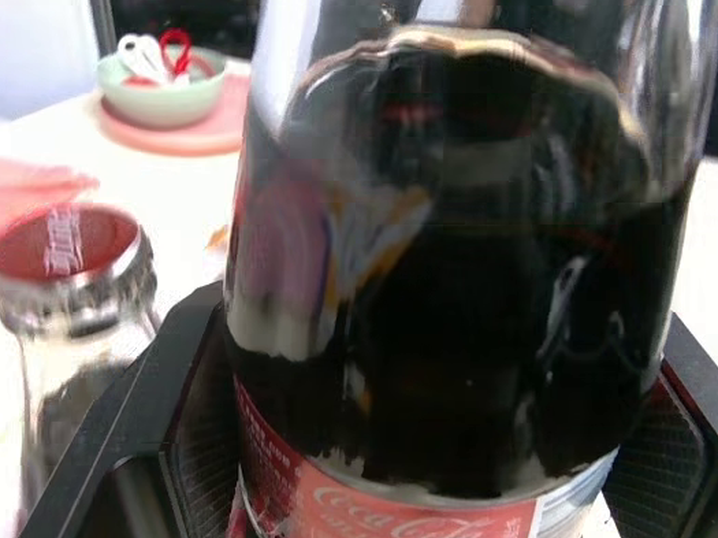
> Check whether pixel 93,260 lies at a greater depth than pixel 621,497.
yes
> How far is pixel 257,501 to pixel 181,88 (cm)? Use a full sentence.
Pixel 257,501 and pixel 181,88 are 55.1cm apart.
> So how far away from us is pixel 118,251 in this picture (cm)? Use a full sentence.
Pixel 118,251 appears at a camera distance of 10.4cm.
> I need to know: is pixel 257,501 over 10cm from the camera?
no
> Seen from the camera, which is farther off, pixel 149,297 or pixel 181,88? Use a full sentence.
Comparing how far pixel 149,297 and pixel 181,88 are from the camera, the farther is pixel 181,88.
